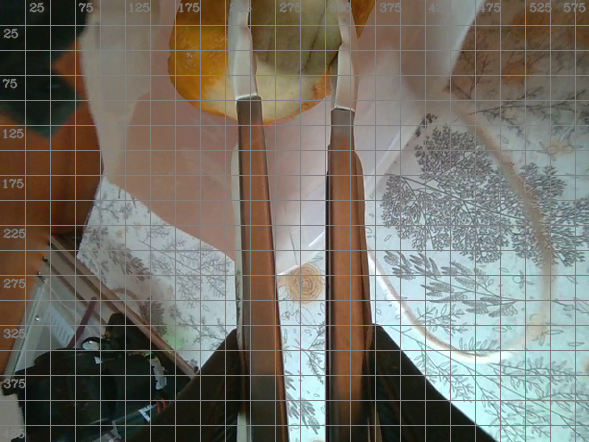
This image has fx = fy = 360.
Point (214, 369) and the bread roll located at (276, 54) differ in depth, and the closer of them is point (214, 369).
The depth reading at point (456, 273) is 28.5 cm.
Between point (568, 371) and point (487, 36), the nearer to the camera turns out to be point (568, 371).
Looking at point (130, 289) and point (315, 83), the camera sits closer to point (315, 83).
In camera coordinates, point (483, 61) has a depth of 28.7 cm.
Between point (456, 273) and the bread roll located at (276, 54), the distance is 22.8 cm.
